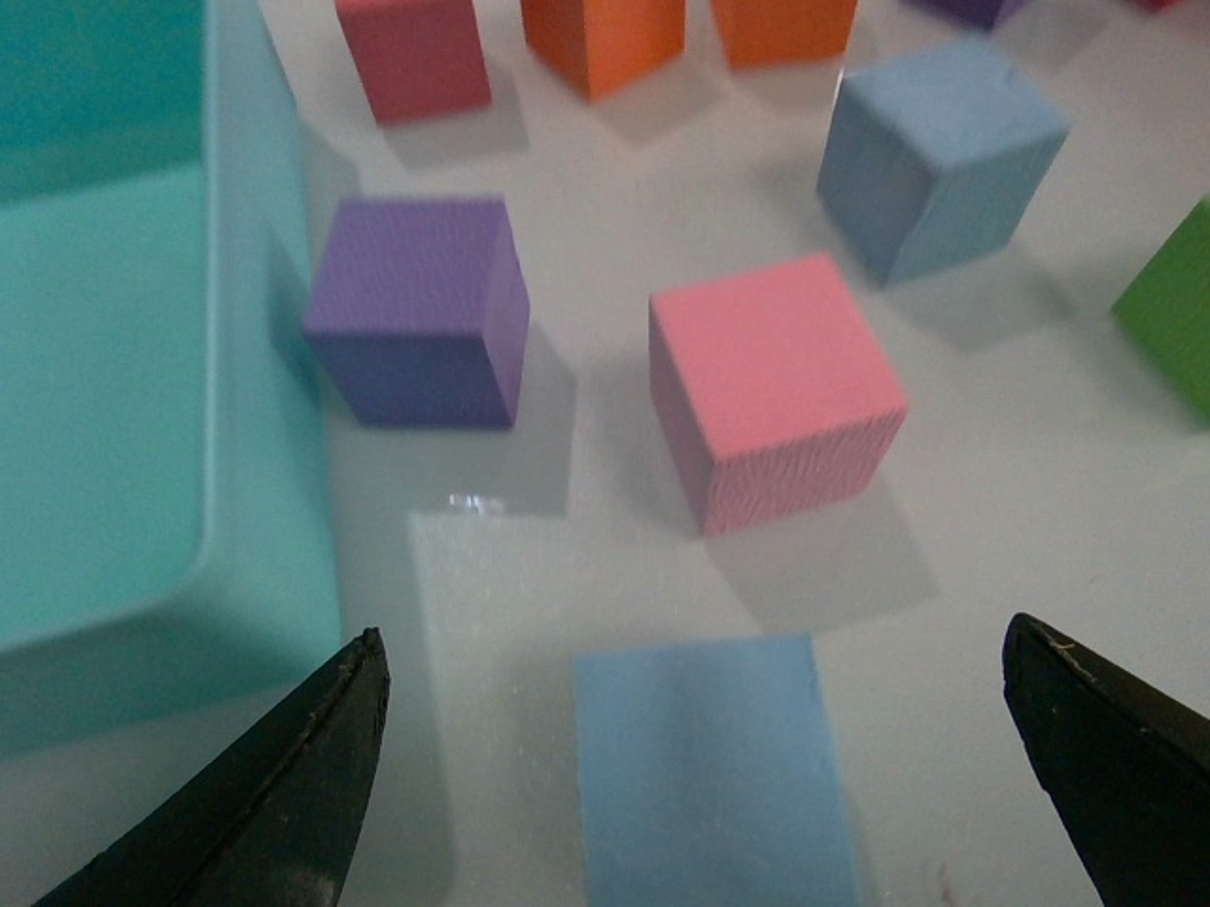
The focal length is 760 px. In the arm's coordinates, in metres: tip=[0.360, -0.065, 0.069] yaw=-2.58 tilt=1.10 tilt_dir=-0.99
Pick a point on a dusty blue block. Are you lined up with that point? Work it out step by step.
Dusty blue block: pixel (711, 804)
Going straight down, the gripper lands at: (651, 768)
Error right in the image ≈ 0.015 m
Error up in the image ≈ -0.008 m
Image right, in the arm's axes = (cos(yaw), sin(yaw)) = (cos(-2.58), sin(-2.58)) = (-0.846, -0.533)
Image up, in the arm's axes = (-sin(yaw), cos(yaw)) = (0.533, -0.846)
Move = error right · image right + error up · image up = 0.015 · (-0.846, -0.533) + (-0.008) · (0.533, -0.846) = (-0.017, -0.001) m
New position = tip + move = (0.360, -0.065) + (-0.017, -0.001) = (0.343, -0.066) m
Length of the move = √((-0.017)² + (-0.001)²) = 0.017 m
Lined up (within 0.02 m)? 0.017 < 0.02, so yes
